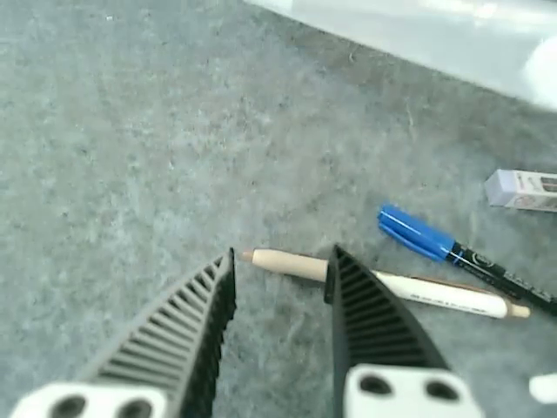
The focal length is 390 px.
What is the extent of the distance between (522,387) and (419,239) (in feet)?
0.244

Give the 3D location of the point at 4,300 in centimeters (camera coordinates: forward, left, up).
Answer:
(18.3, 12.8, -4.1)

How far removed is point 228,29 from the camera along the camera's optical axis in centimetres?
26.6

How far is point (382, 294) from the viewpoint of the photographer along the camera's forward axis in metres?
0.104

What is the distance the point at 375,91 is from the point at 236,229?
120 millimetres

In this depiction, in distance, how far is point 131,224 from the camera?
0.660ft

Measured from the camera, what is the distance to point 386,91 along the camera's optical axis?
23.5cm

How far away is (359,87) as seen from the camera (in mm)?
238

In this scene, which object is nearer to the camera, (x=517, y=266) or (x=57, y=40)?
(x=517, y=266)

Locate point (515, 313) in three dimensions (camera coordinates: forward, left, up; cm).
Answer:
(17.6, -10.6, -4.5)

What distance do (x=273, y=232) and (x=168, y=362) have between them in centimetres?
11.7

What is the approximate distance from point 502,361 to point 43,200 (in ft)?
0.767

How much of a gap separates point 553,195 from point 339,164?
108 millimetres

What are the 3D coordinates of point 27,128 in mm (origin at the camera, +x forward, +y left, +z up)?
(227, 145, 49)

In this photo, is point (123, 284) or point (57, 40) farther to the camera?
point (57, 40)

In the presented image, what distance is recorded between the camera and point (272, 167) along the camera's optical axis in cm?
21.5

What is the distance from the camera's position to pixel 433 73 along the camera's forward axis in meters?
0.242

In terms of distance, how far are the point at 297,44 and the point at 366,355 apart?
0.729ft

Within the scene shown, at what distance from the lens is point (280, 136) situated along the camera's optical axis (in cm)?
22.5

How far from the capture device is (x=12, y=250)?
0.194 meters
